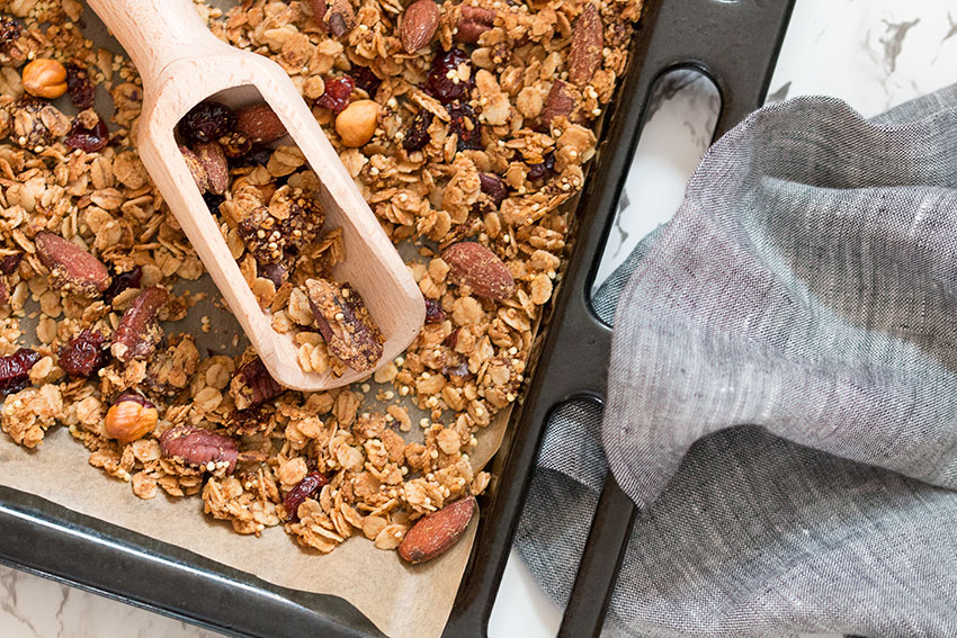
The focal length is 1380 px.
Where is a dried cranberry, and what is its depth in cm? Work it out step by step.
Pixel: (206, 122)
Edge pixels: (179, 132), (235, 114)
Size in pixels = √((235 − 179)² + (132 − 114)²) = 59 px
Actual size ≈ 1.5 cm
Depth = focal length × actual size ÷ size in pixels = 1380 × 1.5 ÷ 59 = 35.1 cm
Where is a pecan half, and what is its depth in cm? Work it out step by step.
Pixel: (345, 323)
Edge pixels: (315, 279), (374, 367)
Size in pixels = √((374 − 315)² + (367 − 279)²) = 106 px
Actual size ≈ 2.6 cm
Depth = focal length × actual size ÷ size in pixels = 1380 × 2.6 ÷ 106 = 33.8 cm
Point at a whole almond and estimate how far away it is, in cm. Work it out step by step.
Pixel: (437, 531)
Edge pixels: (402, 557), (474, 502)
Size in pixels = √((474 − 402)² + (557 − 502)²) = 91 px
Actual size ≈ 2.3 cm
Depth = focal length × actual size ÷ size in pixels = 1380 × 2.3 ÷ 91 = 34.9 cm
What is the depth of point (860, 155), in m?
0.341
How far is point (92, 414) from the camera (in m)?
0.355
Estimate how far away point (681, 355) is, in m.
0.324
